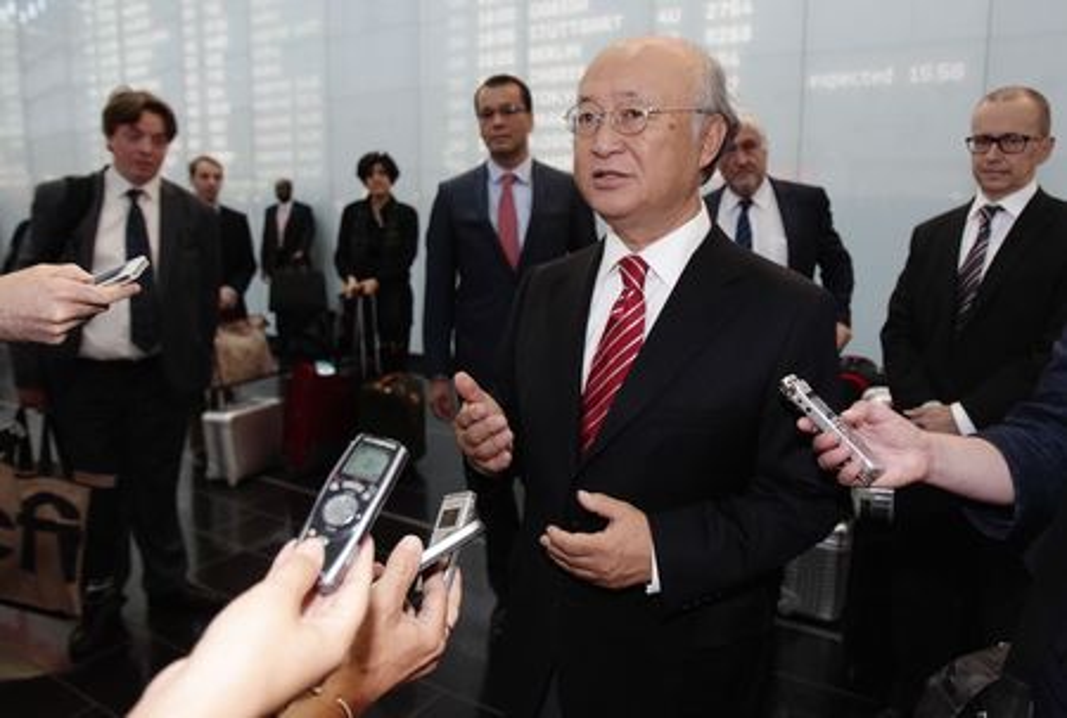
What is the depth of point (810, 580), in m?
3.04
